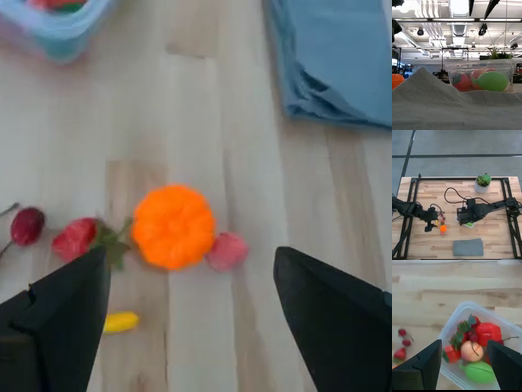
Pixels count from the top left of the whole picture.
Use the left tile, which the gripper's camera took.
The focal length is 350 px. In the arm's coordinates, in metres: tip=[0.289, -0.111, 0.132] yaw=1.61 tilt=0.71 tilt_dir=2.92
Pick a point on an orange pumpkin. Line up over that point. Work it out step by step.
Orange pumpkin: pixel (173, 227)
Spot straight below the gripper: (135, 292)
Offset right in the image: about 0.016 m
Offset up in the image: about 0.034 m
Image right, in the arm's axes = (cos(yaw), sin(yaw)) = (cos(1.61), sin(1.61)) = (-0.039, 0.999)
Image up, in the arm's axes = (-sin(yaw), cos(yaw)) = (-0.999, -0.039)
Move = offset right * image right + offset up * image up = 0.016 * (-0.039, 0.999) + 0.034 * (-0.999, -0.039) = (-0.035, 0.015) m
Target = tip + move = (0.289, -0.111) + (-0.035, 0.015) = (0.254, -0.096) m
Distance to move = sqrt((-0.035)^2 + 0.015^2) = 0.038 m
Lined up to begin with (within 0.02 m)? 0.038 >= 0.02, so no
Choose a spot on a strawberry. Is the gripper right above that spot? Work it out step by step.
Strawberry: pixel (77, 236)
Spot straight below the gripper: (135, 292)
Offset right in the image: about -0.038 m
Offset up in the image: about 0.029 m
Image right, in the arm's axes = (cos(yaw), sin(yaw)) = (cos(1.61), sin(1.61)) = (-0.039, 0.999)
Image up, in the arm's axes = (-sin(yaw), cos(yaw)) = (-0.999, -0.039)
Move = offset right * image right + offset up * image up = -0.038 * (-0.039, 0.999) + 0.029 * (-0.999, -0.039) = (-0.027, -0.039) m
Target = tip + move = (0.289, -0.111) + (-0.027, -0.039) = (0.262, -0.150) m
Distance to move = sqrt((-0.027)^2 + (-0.039)^2) = 0.047 m
Lined up (within 0.02 m)? 0.047 >= 0.02, so no
